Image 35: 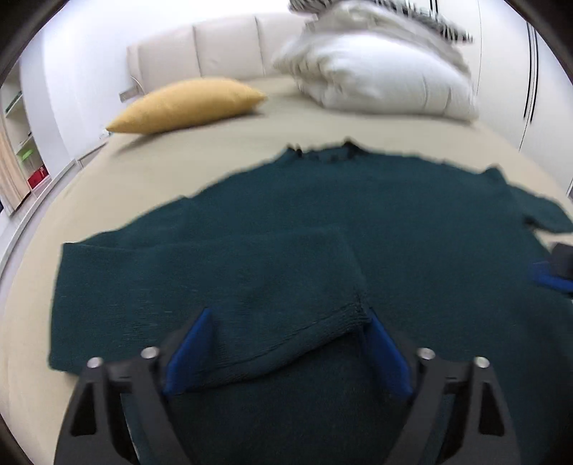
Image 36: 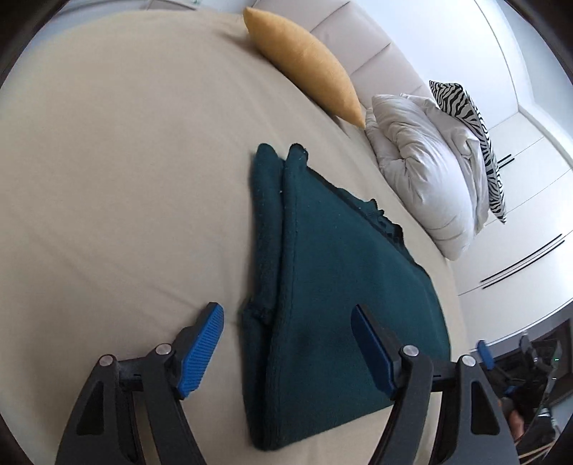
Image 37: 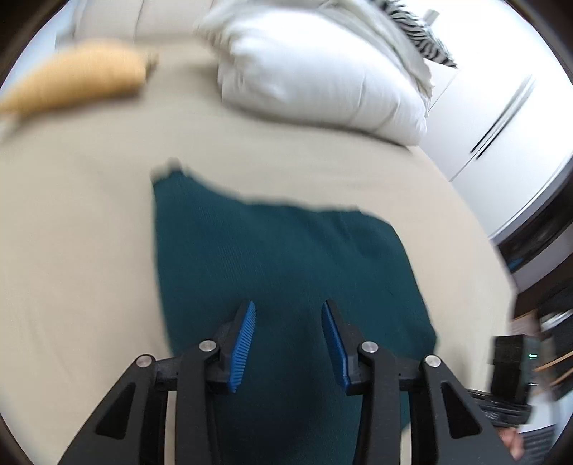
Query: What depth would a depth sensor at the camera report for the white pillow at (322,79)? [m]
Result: 0.291
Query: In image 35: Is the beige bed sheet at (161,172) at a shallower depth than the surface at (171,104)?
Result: yes
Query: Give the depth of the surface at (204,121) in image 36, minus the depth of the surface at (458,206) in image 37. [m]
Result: -0.406
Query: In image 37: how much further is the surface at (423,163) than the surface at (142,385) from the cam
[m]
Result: 0.563
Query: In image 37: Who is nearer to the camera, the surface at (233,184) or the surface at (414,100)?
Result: surface at (233,184)
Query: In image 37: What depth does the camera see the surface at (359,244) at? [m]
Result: 0.228
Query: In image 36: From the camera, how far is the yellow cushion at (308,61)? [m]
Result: 0.365
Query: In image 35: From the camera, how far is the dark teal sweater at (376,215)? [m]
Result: 0.181
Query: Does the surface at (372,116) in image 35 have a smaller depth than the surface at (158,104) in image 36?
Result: no
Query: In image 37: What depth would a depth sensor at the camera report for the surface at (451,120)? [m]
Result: 1.021
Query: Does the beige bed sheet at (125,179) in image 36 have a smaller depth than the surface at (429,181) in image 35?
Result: yes
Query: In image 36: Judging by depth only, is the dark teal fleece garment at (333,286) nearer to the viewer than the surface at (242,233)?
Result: no
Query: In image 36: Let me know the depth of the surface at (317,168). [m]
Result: 0.270
